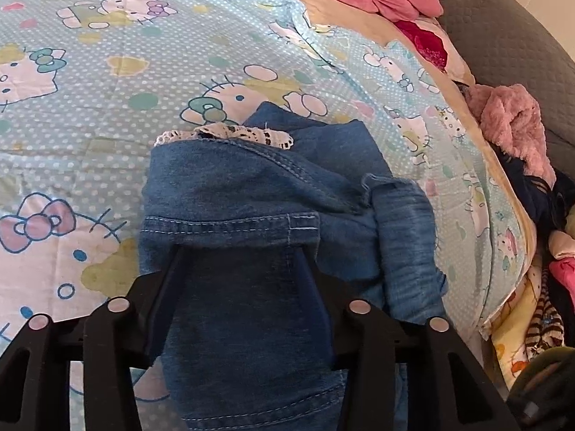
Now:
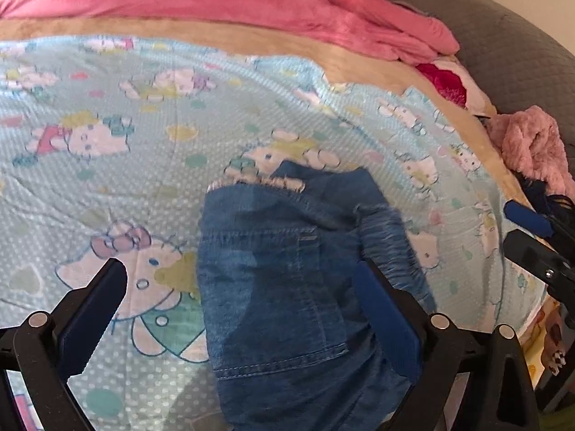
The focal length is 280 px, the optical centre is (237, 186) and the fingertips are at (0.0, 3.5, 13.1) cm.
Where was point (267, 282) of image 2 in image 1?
[249, 291]
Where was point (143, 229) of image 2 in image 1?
[65, 204]
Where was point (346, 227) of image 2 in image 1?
[352, 207]
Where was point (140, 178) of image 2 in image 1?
[66, 128]
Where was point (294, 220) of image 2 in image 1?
[285, 200]
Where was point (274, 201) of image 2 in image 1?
[255, 169]
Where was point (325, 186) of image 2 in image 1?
[317, 141]
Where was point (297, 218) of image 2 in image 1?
[289, 197]
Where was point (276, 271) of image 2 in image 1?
[259, 272]
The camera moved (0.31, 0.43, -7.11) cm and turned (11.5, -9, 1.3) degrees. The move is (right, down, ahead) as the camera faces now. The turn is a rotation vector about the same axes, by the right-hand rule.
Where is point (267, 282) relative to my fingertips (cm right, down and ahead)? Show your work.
In image 1: (249, 291)
Lens distortion: small
With the camera's turn undone = (249, 291) rotated by (-11.5, 9, -1.3) degrees = (301, 364)
Shift in y = 364 - 282 = 82 px
Pixels from centre = 364 - 186 = 178 px
Depth = (focal length × move down - pixels from centre × move ahead) / shift = (280 × 0.43 - 178 × (-7.11)) / 82 = (120.4 - (-1265.58)) / 82 = 1385.98 / 82 = 16.9 cm
Right of the camera ≈ 1.9 cm
Down from the camera ≈ 6.1 cm
Offset = (right, down, depth) - fingertips = (1.9, 6.1, 16.9) - (0.0, 3.5, 13.1) = (1.9, 2.6, 3.8) cm
Between the fingers? no
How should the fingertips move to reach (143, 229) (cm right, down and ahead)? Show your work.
In image 1: (65, 204)
Lens distortion: large, but it has little effect on this depth
With the camera's turn undone = (65, 204) rotated by (-11.5, 9, -1.3) degrees = (117, 262)
Shift in y = 262 - 229 = 33 px
Pixels from centre = 262 - 186 = 76 px
Depth = (focal length × move down - pixels from centre × move ahead) / shift = (280 × 0.43 - 76 × (-7.11)) / 33 = (120.4 - (-540.36)) / 33 = 660.76 / 33 = 20.0 cm
Right of the camera ≈ -7.0 cm
Down from the camera ≈ 3.3 cm
Offset = (right, down, depth) - fingertips = (-7.0, 3.3, 20.0) - (0.0, 3.5, 13.1) = (-7.0, -0.2, 6.9) cm
Between the fingers? no
